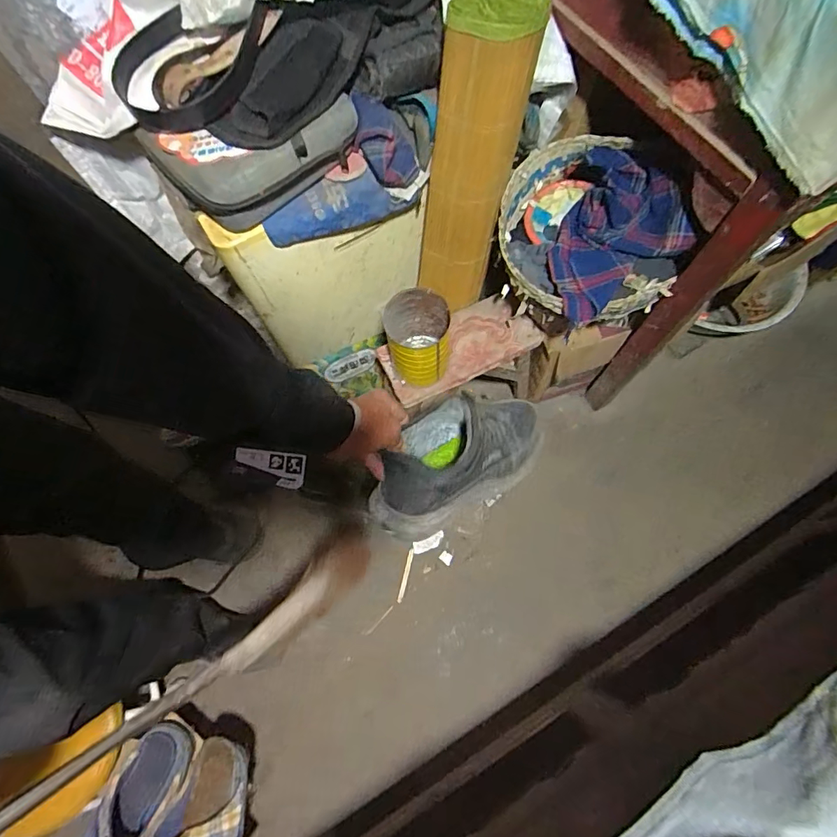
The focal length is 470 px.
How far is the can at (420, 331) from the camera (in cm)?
76.4
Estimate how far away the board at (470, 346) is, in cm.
84.0
